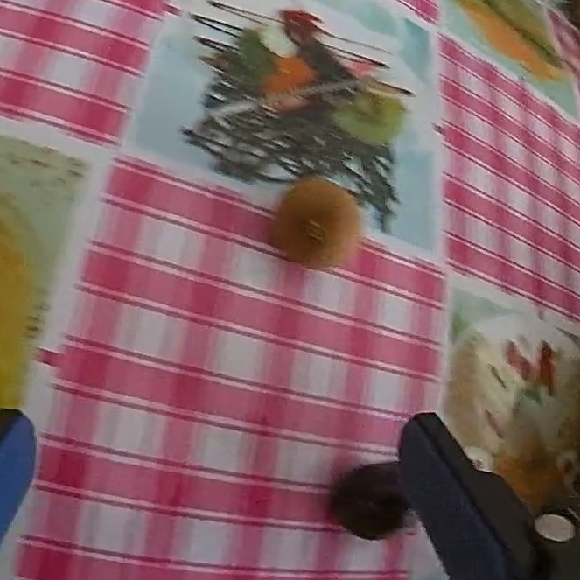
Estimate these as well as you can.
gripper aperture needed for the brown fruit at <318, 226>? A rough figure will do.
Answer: 24 mm, roughly.
